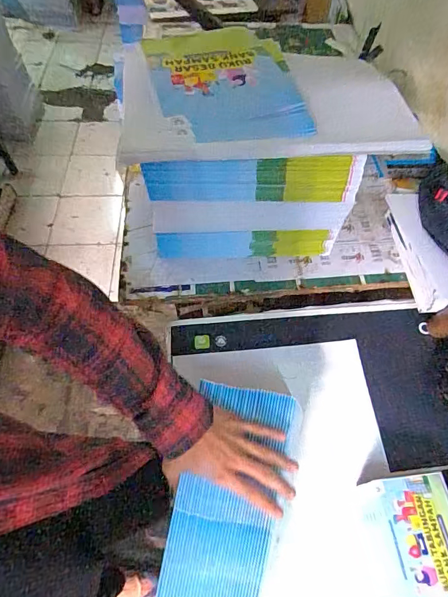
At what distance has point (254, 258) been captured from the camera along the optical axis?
2.423 feet

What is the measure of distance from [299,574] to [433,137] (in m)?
0.908

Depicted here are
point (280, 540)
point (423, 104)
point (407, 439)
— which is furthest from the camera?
point (423, 104)

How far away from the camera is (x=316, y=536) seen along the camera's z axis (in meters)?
0.544

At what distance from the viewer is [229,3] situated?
4.650ft

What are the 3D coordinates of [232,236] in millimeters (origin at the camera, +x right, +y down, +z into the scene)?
(17, -112, 684)

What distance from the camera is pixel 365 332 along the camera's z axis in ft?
2.325

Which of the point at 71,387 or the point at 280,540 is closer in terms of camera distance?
the point at 71,387

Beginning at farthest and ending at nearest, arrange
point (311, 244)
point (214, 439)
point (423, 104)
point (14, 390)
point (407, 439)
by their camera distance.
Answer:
1. point (423, 104)
2. point (311, 244)
3. point (407, 439)
4. point (214, 439)
5. point (14, 390)

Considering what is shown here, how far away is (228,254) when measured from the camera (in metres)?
0.727

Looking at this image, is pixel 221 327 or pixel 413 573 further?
pixel 221 327

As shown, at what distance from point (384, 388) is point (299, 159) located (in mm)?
410

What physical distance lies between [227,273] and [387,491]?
421mm

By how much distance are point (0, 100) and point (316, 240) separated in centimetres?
234.2

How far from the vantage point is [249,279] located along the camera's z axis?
0.724 metres

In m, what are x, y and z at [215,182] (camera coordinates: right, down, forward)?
(-0.011, -0.174, 0.570)

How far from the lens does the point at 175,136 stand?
0.543 meters

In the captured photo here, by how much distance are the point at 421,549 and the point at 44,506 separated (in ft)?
1.479

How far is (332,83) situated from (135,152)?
16.18 inches

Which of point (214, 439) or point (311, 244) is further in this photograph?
point (311, 244)

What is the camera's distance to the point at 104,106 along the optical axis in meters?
2.418

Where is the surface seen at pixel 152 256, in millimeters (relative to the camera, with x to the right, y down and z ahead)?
(-131, -82, 740)

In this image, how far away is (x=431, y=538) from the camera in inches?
20.19
